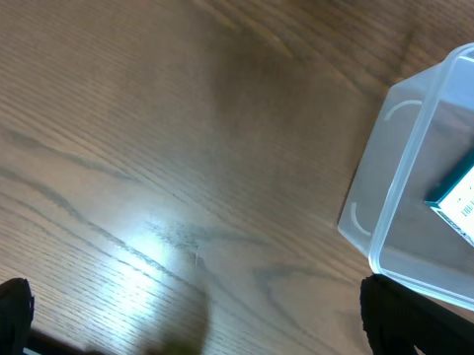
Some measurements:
What's the horizontal offset of the container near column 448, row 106 from the tool tip in this view (millimetres)? A rough figure will do. Use a full sentence.

Relative to the jaws, the side-to-side position of the container is 246 mm right.

Report the distance the container lies ahead of the fingertips along the gripper's heading. Use millimetres. A rough figure will do. Use a full sentence.

For the fingertips to be even with the container, the arm must advance 251 mm.

